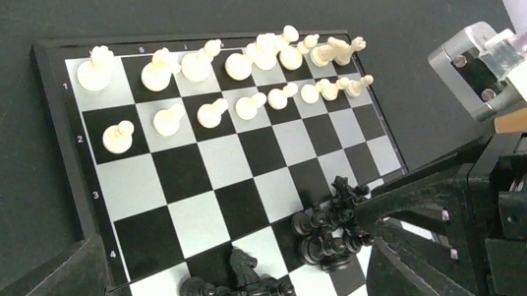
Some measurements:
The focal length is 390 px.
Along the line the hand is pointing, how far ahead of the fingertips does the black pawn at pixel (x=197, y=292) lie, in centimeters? Approx. 7.1cm.
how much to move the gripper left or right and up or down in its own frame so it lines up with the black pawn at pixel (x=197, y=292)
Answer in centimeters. It's 2.2cm left and 9.0cm down in the gripper's frame.
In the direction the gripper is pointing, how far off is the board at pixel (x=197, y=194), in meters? The board at pixel (x=197, y=194): 0.119m.
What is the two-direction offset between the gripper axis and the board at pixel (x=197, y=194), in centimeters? The alignment correction needed for the board at pixel (x=197, y=194) in the gripper's own frame is 2.6cm left and 6.3cm down.
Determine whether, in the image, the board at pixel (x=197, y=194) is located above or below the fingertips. The board at pixel (x=197, y=194) appears above the fingertips in the image.
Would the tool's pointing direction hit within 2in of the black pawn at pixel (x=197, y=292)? Nope
